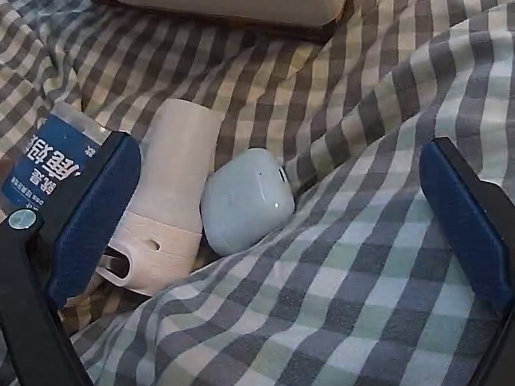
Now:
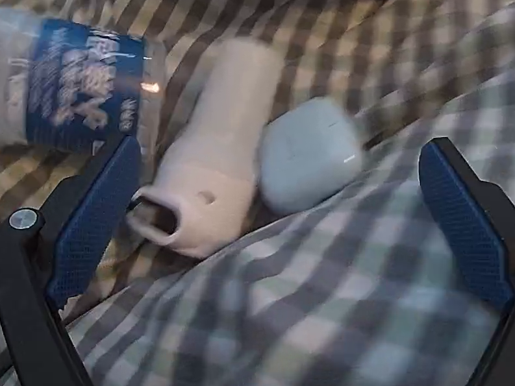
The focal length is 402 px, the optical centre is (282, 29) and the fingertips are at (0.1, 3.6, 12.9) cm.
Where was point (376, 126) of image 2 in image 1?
[308, 170]
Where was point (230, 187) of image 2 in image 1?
[174, 235]
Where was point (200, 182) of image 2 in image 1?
[148, 231]
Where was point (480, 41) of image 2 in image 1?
[398, 81]
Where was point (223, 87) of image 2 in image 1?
[164, 144]
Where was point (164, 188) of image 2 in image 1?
[118, 236]
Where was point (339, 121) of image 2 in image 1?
[270, 170]
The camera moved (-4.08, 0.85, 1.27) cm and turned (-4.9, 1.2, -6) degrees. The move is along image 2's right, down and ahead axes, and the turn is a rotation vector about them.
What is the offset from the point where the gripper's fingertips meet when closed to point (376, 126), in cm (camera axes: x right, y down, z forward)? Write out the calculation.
In image 1: (308, 170)
Lens distortion: small
Corrected for the turn = (308, 170) rotated by (4.9, -1.2, 6) degrees = (286, 134)
Shift in x = 286 - 376 = -90 px
Pixels from centre = 286 - 282 = 4 px
Depth = (focal length × move right - pixels from centre × move ahead) / shift = (402 × (-4.08) - 4 × 1.27) / (-90) = (-1640.16 - 5.08) / (-90) = -1645.24 / (-90) = 18.3 cm
Right of the camera ≈ 4.5 cm
Down from the camera ≈ 4.6 cm
Offset = (right, down, depth) - fingertips = (4.5, 4.6, 18.3) - (0.1, 3.6, 12.9) = (4.4, 1.0, 5.4) cm
Would closing now pinch that exact spot? no
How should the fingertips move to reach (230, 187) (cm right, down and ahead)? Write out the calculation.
In image 1: (174, 235)
Lens distortion: too large to triangulate
Depth ≈ 15.0 cm
Right of the camera ≈ -2.0 cm
Down from the camera ≈ 6.3 cm
Offset = (right, down, depth) - fingertips = (-2.0, 6.3, 15.0) - (0.1, 3.6, 12.9) = (-2.1, 2.7, 2.1) cm
Would closing now pinch that exact spot? no
